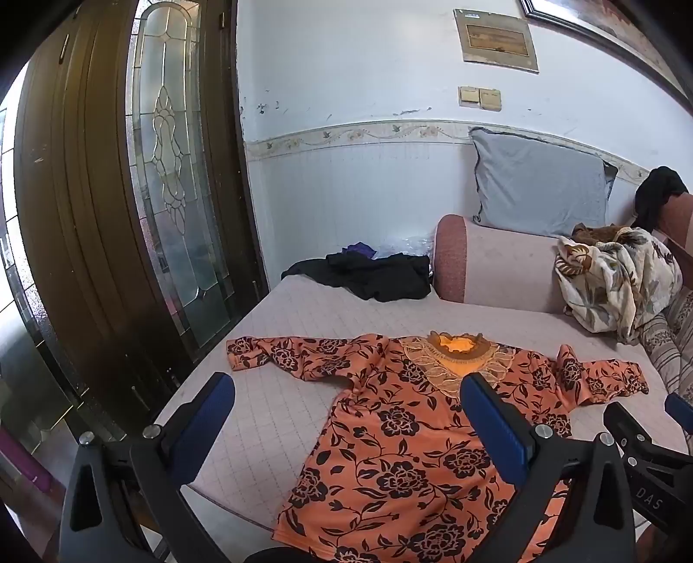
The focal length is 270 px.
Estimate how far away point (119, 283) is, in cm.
56.5
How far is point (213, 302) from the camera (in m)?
0.99
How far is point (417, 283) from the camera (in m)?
0.77
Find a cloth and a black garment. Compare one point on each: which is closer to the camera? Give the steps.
Cloth: pixel (398, 481), depth ≈ 31.5 cm
Black garment: pixel (398, 276), depth ≈ 77.7 cm
Compare the depths: 31.5 < 77.7
Closer: cloth
